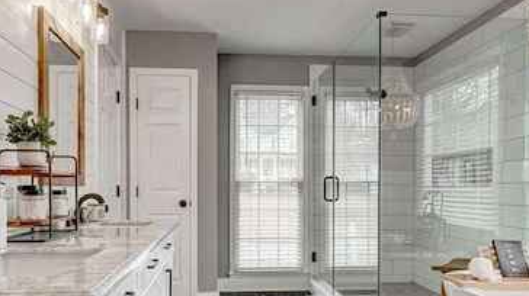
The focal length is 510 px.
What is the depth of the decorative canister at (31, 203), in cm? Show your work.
Endpoints: (32, 185), (32, 220)
True span ≈ 14.4 cm
Span in the image = 220 − 185 = 35 px
Distance = focal length × true span / span in the image = 510 × 14.4 / 35 = 209.8 cm
